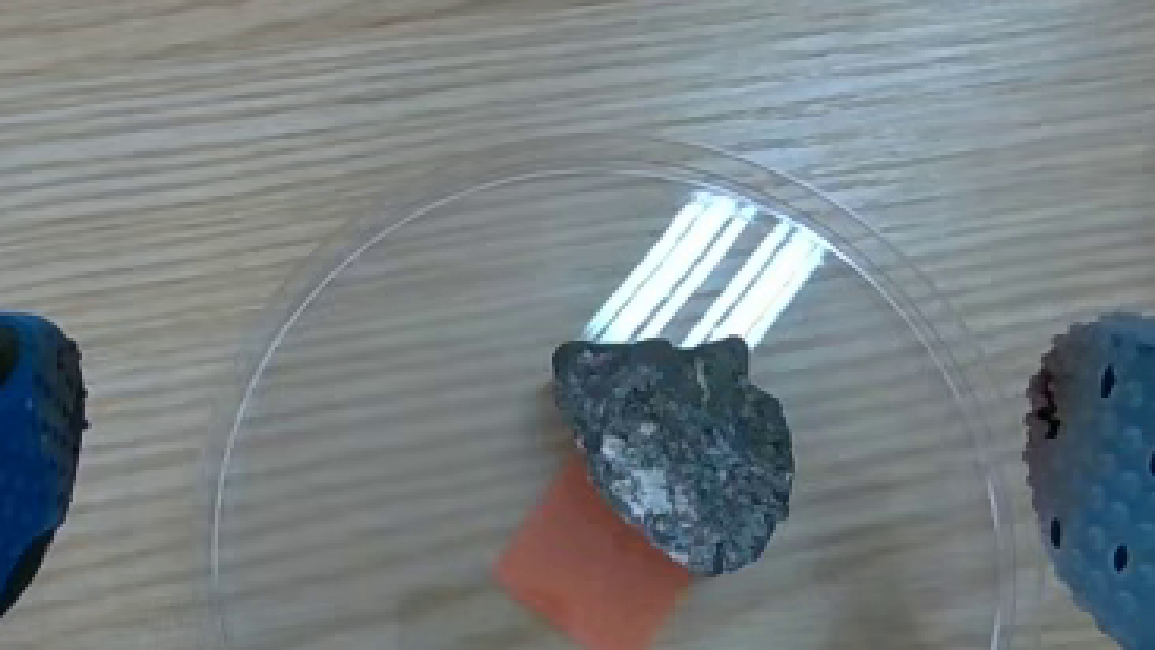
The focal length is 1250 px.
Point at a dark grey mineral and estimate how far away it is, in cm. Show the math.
Location: (683, 440)
Endpoints: (640, 341), (742, 565)
Apparent size = sqrt((742 - 640)^2 + (565 - 341)^2) = 246 px
Real size ≈ 2.8 cm
Depth = focal length * real size / apparent size = 1250 * 2.8 / 246 = 14.2 cm
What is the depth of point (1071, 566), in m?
0.106
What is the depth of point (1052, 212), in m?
0.154
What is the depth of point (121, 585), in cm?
14.3
